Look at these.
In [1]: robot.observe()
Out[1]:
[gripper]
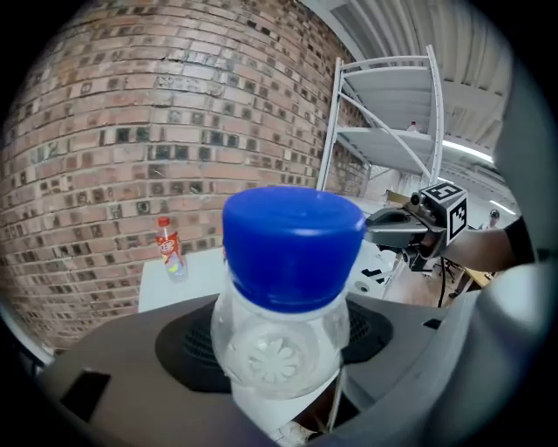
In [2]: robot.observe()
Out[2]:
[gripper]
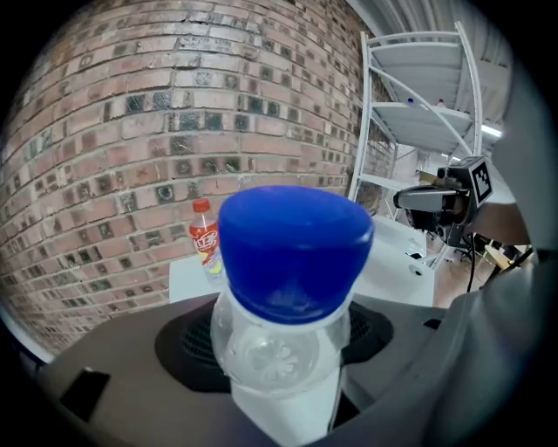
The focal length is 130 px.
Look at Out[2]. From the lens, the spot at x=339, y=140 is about 571 mm away.
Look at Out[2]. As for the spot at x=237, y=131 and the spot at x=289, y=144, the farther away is the spot at x=289, y=144.
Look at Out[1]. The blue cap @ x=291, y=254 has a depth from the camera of 48 mm.
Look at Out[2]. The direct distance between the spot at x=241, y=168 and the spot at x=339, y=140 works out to 524 mm.
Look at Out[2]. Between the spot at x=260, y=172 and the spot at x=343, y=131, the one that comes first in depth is the spot at x=260, y=172.
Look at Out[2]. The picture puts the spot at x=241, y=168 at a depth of 378 mm.
